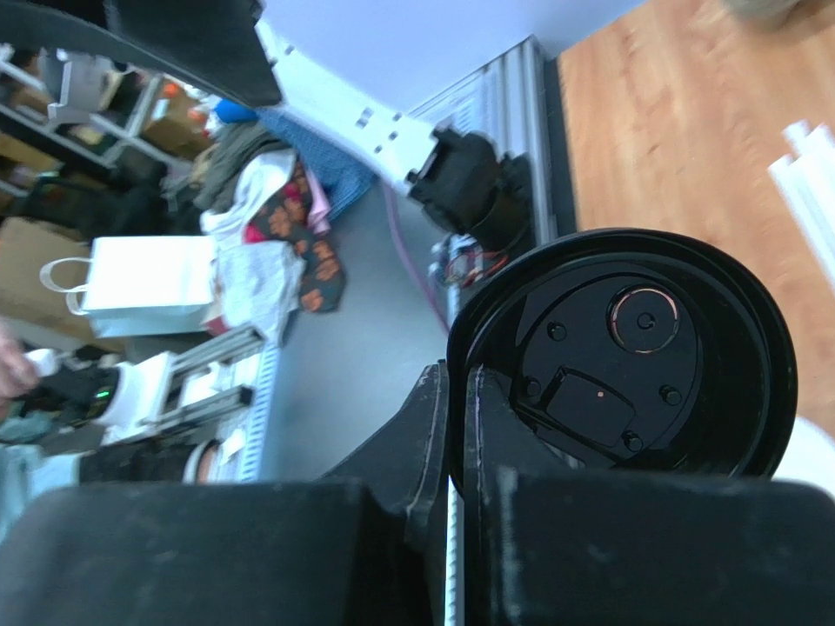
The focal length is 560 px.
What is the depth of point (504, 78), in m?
0.76
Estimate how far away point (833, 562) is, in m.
0.03
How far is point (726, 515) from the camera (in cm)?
3.2
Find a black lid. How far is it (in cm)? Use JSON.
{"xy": [624, 324], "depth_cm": 14.9}
